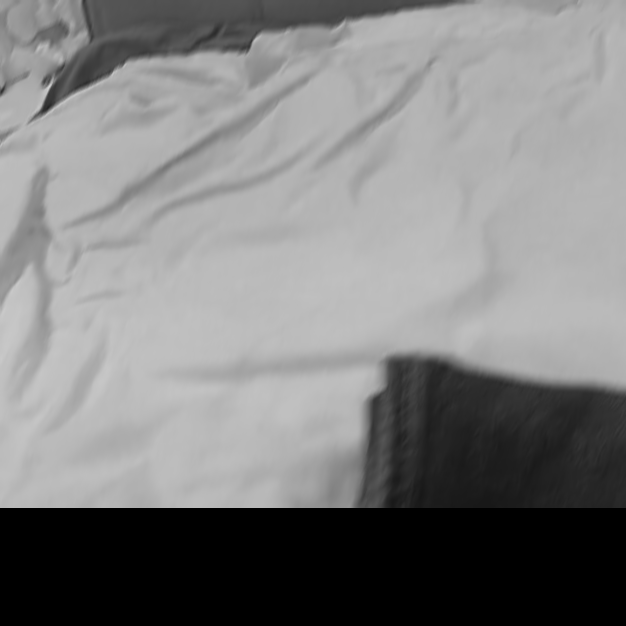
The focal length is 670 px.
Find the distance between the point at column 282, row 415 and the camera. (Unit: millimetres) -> 291 mm
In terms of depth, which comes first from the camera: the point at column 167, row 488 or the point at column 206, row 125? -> the point at column 167, row 488
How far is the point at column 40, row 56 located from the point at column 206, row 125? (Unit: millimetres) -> 706 mm
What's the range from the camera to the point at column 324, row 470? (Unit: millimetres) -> 263 mm
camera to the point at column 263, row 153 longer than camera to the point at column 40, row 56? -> nope
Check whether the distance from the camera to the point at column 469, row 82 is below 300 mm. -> nope
